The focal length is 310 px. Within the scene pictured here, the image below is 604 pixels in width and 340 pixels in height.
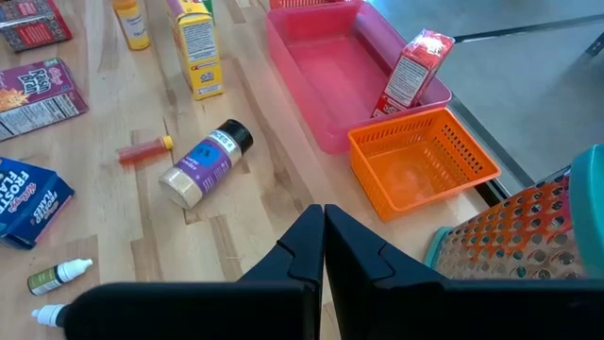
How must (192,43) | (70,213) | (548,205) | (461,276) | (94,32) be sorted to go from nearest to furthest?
(548,205) → (461,276) → (70,213) → (192,43) → (94,32)

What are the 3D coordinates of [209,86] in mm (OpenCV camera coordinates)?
(-127, -116, 431)

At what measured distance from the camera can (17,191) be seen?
296 millimetres

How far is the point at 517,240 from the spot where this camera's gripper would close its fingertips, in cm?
19.4

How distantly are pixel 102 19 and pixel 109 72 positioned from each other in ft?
0.476

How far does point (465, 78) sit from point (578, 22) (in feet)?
5.177

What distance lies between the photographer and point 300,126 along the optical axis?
0.436 meters

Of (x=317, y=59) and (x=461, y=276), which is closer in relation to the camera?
(x=461, y=276)

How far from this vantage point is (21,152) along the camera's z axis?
0.363 m

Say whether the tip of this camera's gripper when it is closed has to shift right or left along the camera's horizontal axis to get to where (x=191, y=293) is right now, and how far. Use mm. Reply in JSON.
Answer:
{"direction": "left", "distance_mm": 23}

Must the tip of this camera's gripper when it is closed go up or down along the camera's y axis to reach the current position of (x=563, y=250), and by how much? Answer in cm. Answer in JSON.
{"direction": "down", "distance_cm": 3.1}

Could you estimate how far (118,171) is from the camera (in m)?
0.363

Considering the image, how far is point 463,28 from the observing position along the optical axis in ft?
7.683

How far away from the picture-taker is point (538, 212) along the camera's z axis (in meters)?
0.216

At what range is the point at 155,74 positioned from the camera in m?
0.463

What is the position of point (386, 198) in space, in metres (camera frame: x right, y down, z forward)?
(0.091, 0.031, 0.318)

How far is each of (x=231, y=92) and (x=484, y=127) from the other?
1745 mm

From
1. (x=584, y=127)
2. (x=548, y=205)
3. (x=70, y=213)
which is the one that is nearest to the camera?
(x=548, y=205)

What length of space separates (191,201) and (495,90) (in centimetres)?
221.1

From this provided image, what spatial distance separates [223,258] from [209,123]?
0.626 feet

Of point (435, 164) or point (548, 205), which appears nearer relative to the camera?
point (548, 205)

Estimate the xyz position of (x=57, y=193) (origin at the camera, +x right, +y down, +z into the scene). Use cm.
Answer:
(-25.0, 2.5, 31.4)

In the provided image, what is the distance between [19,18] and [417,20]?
8.193ft

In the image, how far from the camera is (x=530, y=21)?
2521mm

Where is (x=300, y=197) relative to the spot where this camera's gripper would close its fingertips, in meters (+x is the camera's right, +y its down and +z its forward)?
(-0.009, 0.016, 0.261)

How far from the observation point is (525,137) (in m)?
1.735
